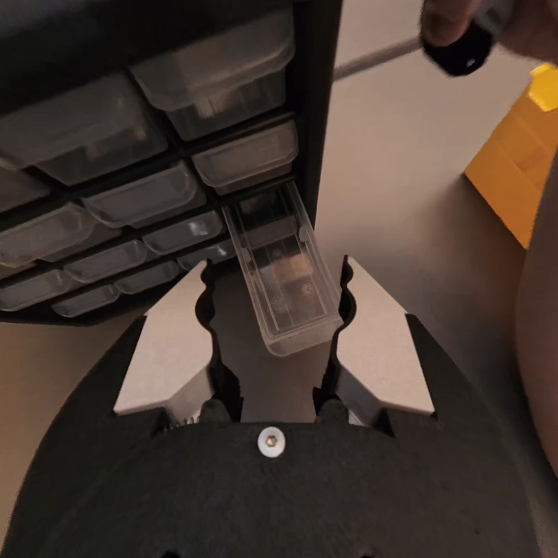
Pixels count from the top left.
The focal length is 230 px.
is the camera less than 4cm away from the point at (x=300, y=75)
True or false?
False.
Along the viewing direction, how far away is the point at (x=510, y=235) in cm?
About 24.6cm.
Looking at this photo, what's the depth of the point at (x=441, y=158) in cm?
About 27.5cm.
